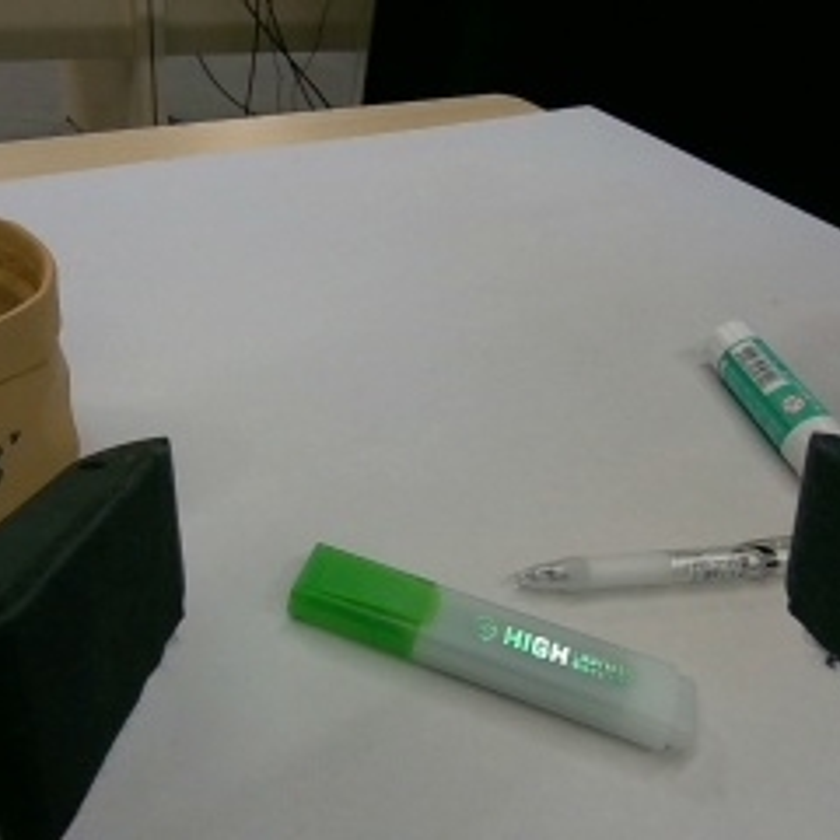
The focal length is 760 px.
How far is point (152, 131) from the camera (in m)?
0.531
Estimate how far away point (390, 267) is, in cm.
40.0
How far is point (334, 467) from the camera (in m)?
0.279
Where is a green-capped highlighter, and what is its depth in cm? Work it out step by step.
Pixel: (544, 663)
Endpoints: (301, 574), (695, 719)
Size in pixels = sqrt((695 - 301)^2 + (719 - 574)^2) = 420 px
True size ≈ 12.0 cm
Distance = focal length * true size / size in pixels = 760 * 12.0 / 420 = 21.7 cm
